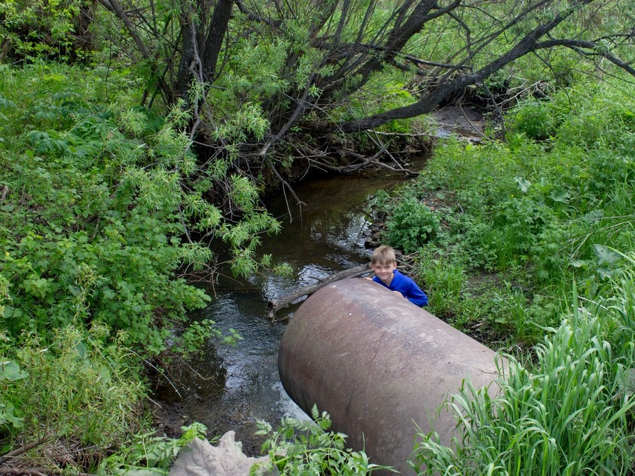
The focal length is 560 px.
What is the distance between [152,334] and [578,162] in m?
6.12

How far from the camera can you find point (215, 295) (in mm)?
6406

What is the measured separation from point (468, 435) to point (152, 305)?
274 cm

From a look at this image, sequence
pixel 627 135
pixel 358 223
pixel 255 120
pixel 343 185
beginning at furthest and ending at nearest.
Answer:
1. pixel 343 185
2. pixel 358 223
3. pixel 627 135
4. pixel 255 120

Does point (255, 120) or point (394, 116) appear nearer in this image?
point (255, 120)

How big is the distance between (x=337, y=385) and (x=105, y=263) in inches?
81.5

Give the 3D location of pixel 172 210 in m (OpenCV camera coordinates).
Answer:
(-1.27, -0.24, 4.92)

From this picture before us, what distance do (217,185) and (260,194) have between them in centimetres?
179

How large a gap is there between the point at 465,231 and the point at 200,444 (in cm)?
495

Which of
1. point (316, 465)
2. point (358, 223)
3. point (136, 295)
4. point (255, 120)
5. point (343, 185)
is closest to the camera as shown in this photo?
point (316, 465)

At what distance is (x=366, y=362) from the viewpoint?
132 inches

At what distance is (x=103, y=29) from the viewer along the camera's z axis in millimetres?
7704

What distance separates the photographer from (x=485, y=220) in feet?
23.3

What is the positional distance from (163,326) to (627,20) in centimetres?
688

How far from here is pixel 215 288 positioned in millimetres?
6864

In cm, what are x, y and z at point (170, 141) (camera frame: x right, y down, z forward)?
(-136, -90, 520)

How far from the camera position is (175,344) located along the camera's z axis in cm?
490

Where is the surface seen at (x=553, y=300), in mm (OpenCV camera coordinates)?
(2239, 596, 5307)

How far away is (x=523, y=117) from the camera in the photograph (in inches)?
446

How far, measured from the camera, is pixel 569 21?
24.7ft

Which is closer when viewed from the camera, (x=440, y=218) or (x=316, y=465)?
(x=316, y=465)

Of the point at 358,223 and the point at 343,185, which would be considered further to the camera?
the point at 343,185

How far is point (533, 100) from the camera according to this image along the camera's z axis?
1193 centimetres
